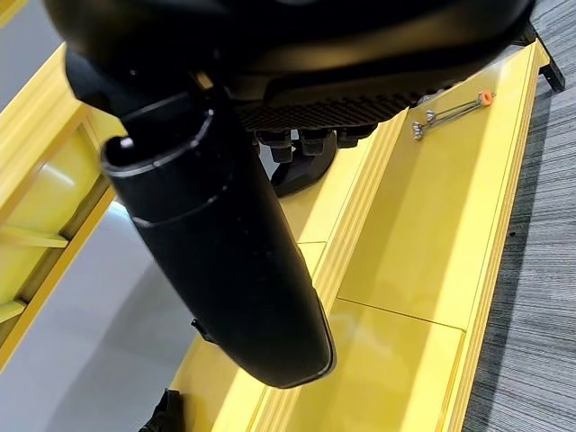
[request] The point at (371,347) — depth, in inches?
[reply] Approx. 23.6in.
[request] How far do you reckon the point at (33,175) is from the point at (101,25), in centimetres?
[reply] Approx. 31.1cm.
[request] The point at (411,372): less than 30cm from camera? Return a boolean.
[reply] False
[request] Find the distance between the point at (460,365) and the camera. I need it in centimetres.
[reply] Approx. 46.8cm.
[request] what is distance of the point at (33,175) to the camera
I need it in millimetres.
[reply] Approx. 264mm.
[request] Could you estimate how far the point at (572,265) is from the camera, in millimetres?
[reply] Approx. 626mm.
